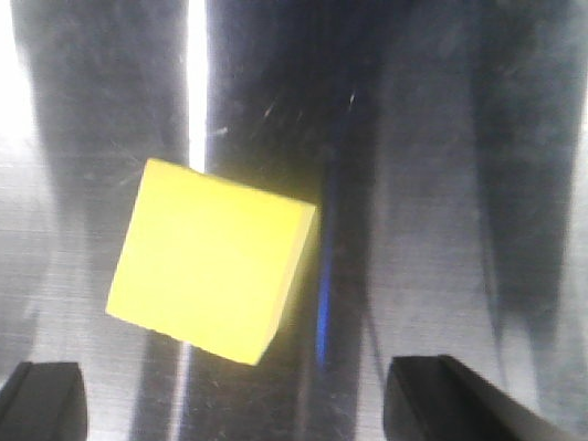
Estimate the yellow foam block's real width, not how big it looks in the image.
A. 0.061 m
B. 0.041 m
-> A
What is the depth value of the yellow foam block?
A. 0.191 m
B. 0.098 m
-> A
